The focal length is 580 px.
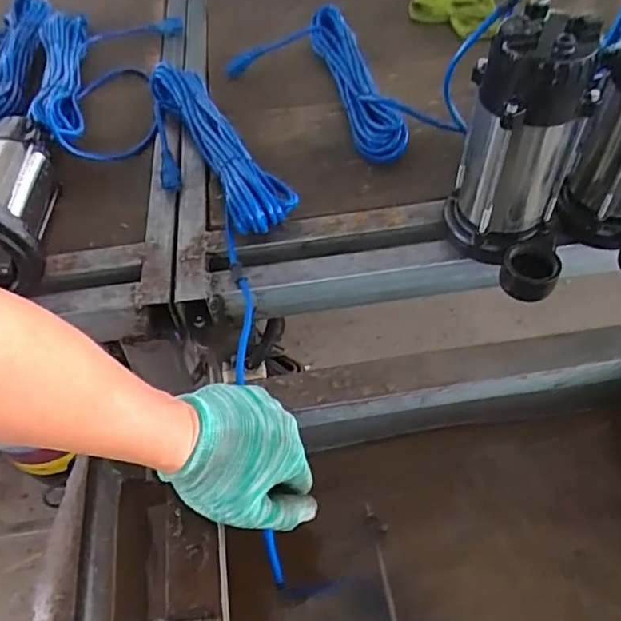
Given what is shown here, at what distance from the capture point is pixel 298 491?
456 mm

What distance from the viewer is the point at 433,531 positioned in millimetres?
574

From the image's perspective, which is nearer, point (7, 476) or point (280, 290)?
point (280, 290)

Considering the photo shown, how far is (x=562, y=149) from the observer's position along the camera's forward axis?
541mm

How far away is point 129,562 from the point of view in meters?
0.581

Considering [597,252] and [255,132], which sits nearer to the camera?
[597,252]

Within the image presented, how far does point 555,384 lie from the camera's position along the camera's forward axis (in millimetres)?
575

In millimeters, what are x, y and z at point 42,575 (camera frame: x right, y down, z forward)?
(-213, 211, 458)

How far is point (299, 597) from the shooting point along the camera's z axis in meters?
0.562

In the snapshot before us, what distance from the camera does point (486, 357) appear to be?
21.85 inches

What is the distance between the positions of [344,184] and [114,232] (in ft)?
0.973

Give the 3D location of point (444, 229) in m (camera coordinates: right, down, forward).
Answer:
(0.156, -0.094, 0.673)

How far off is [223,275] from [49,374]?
37.5 centimetres

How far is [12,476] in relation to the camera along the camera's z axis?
1.424 m

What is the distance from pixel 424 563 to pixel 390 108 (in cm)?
54.5

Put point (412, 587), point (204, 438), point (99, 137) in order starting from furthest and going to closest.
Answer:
point (99, 137)
point (412, 587)
point (204, 438)

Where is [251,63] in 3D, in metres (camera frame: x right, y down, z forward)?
(-0.093, -0.389, 0.911)

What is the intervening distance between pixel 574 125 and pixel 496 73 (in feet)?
0.286

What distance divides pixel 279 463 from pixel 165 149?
51.7 cm

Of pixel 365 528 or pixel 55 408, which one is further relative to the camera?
pixel 365 528

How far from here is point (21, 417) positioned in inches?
11.22

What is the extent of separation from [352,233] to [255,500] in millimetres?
375

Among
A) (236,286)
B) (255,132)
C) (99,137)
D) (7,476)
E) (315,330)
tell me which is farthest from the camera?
(315,330)
